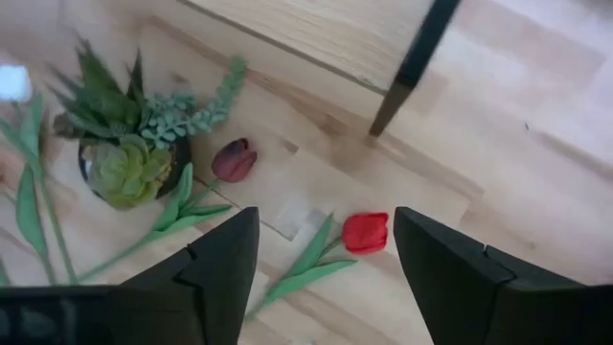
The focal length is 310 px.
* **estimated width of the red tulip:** 1.8 in
